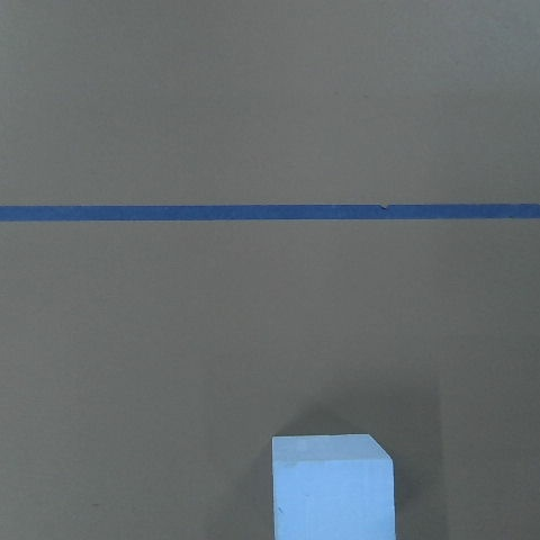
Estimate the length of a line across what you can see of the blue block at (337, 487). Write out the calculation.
Real size ~ 6.0 cm
Edges: (274, 489), (393, 486)
Apparent size = sqrt((393 - 274)**2 + (489 - 486)**2) = 119 px
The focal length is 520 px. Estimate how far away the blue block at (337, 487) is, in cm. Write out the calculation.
Distance = focal length * real size / apparent size = 520 * 6.0 / 119 = 26.2 cm
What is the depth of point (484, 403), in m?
0.34
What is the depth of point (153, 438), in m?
0.33
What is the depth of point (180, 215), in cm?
34.7
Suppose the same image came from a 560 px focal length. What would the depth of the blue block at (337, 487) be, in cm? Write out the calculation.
Distance = focal length * real size / apparent size = 560 * 6.0 / 119 = 28.2 cm
